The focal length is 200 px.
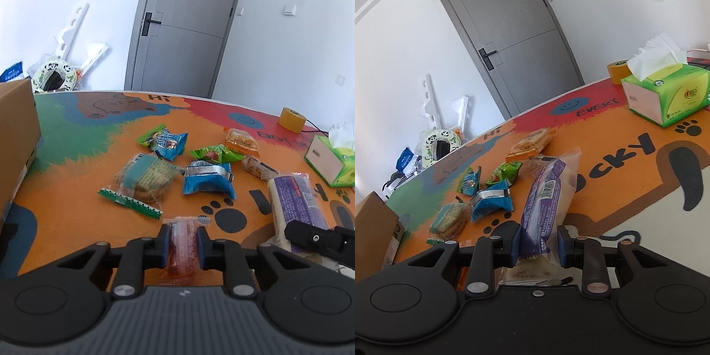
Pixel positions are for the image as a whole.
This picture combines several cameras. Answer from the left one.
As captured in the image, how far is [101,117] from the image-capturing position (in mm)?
332

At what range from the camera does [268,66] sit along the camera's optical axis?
1085 mm

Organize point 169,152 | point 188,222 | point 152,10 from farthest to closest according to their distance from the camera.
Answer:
point 152,10 > point 169,152 > point 188,222

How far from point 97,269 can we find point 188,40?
6.400ft

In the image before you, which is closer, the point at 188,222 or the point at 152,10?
the point at 188,222

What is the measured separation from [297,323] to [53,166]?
0.25m

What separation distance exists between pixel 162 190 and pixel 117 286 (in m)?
0.14

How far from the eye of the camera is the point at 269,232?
0.627 ft

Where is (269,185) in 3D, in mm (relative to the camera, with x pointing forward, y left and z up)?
(206, -100, -8)

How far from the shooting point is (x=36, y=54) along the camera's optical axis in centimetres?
123.8

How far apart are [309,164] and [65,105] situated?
51.4 centimetres

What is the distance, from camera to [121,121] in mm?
329

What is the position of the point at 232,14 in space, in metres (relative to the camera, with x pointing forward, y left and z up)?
(1.392, -0.496, 1.525)

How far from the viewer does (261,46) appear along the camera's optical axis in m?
1.13

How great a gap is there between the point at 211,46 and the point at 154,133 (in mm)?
1813

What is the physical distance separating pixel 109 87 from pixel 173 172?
5.845 ft

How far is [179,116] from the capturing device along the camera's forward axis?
38.9cm

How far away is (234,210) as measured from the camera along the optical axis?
0.21m

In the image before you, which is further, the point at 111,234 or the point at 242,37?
the point at 242,37

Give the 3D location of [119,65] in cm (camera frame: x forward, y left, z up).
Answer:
(156.0, 51.7, 98.8)

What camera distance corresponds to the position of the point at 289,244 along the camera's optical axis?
13.6 centimetres

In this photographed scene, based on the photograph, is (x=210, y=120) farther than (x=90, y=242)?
Yes

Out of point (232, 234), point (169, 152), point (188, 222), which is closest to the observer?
point (188, 222)
